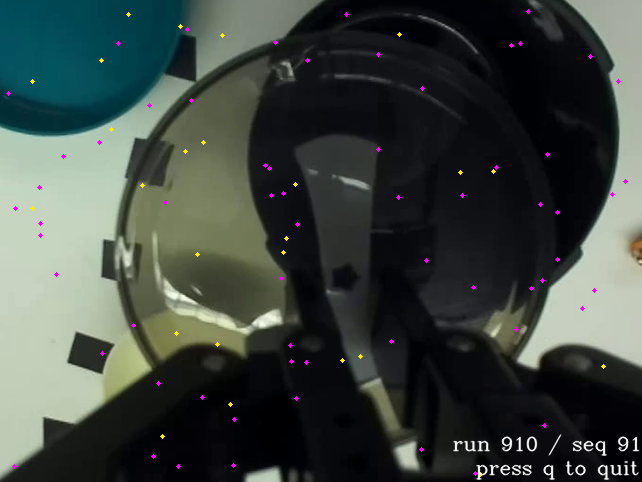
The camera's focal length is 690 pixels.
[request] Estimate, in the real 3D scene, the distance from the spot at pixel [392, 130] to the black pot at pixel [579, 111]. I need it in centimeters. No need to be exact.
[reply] My estimate is 7 centimeters.
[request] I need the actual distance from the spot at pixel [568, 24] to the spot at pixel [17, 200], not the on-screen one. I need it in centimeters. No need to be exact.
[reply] approx 23 centimeters
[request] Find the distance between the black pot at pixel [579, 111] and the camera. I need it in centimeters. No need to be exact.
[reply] Looks like 21 centimeters.
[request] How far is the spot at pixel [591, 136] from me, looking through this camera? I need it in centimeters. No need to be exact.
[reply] 22 centimeters.
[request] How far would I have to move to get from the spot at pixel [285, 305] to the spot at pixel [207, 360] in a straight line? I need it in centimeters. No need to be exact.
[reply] 6 centimeters or so.
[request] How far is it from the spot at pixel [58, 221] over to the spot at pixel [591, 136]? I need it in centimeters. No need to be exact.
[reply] 22 centimeters or so.
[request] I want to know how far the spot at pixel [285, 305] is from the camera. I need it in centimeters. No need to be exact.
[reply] 18 centimeters or so.
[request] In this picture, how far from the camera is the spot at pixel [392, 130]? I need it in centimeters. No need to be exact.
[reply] It's about 18 centimeters away.
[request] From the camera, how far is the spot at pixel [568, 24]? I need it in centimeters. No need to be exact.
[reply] It's roughly 20 centimeters from the lens.
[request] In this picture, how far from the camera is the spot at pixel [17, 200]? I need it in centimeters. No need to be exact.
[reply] The camera is 30 centimeters from the spot at pixel [17, 200].
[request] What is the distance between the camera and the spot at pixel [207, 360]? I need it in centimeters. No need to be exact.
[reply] Around 12 centimeters.
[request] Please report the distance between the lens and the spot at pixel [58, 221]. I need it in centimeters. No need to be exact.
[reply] 31 centimeters from the camera.
